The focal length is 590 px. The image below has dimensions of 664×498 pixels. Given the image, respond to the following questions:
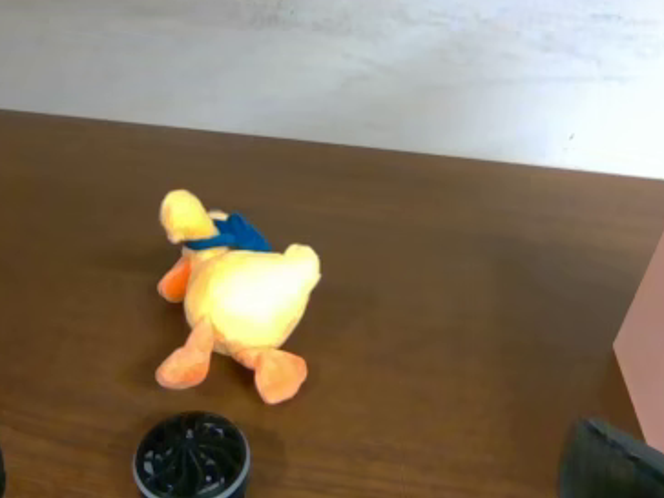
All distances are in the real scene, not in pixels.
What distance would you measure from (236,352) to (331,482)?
85mm

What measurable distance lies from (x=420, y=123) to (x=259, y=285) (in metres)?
0.338

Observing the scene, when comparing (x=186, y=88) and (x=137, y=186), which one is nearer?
(x=137, y=186)

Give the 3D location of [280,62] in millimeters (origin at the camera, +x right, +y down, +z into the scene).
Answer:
(-53, -185, 585)

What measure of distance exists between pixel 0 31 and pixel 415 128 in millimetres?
451

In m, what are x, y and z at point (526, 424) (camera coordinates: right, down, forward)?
(0.103, 0.094, 0.326)

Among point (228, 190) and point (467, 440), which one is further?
point (228, 190)

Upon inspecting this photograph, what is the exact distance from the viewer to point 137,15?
578 mm

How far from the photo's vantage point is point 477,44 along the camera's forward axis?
554 millimetres

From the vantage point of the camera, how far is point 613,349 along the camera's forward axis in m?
0.383

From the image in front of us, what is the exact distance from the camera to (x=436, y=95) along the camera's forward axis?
58.3cm

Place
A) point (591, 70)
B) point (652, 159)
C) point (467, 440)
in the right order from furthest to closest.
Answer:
1. point (652, 159)
2. point (591, 70)
3. point (467, 440)

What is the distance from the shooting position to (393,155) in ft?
1.983

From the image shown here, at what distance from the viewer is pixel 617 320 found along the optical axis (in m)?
0.407

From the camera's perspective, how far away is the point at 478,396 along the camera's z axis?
0.339m

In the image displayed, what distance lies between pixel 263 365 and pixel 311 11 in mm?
372

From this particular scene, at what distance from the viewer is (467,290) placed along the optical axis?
16.61 inches

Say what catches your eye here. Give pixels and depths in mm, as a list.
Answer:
- duck (238,296): 318 mm
- black disc (190,460): 256 mm
